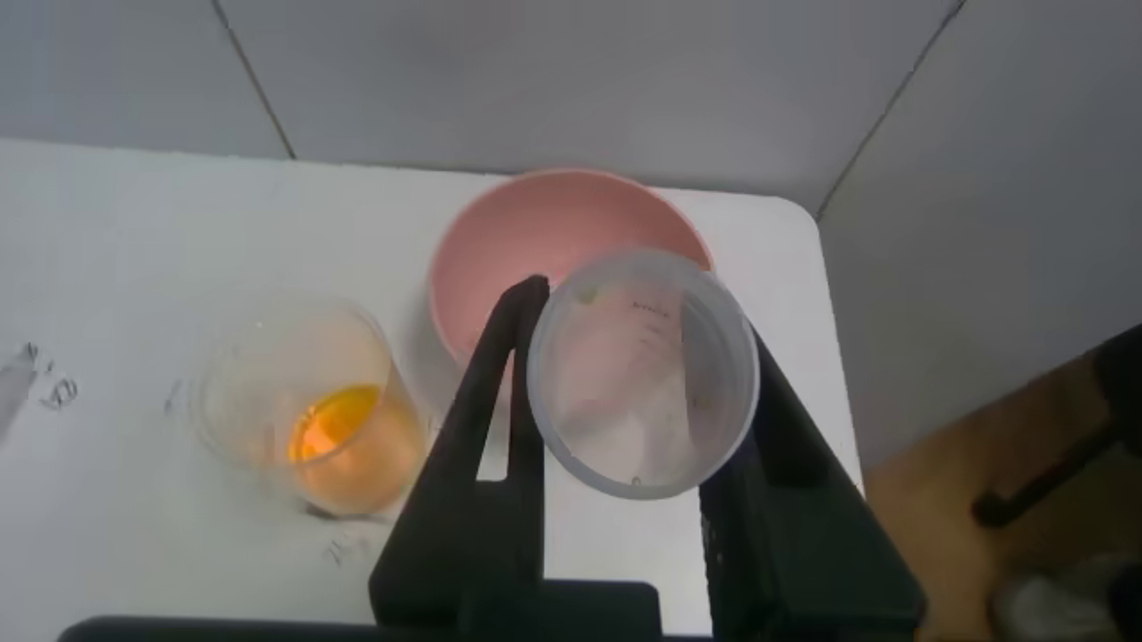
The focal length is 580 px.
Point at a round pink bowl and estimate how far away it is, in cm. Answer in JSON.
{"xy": [561, 216], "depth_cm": 35.3}
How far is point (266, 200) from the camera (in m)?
0.41
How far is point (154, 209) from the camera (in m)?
0.40
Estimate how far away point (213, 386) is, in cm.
23.7
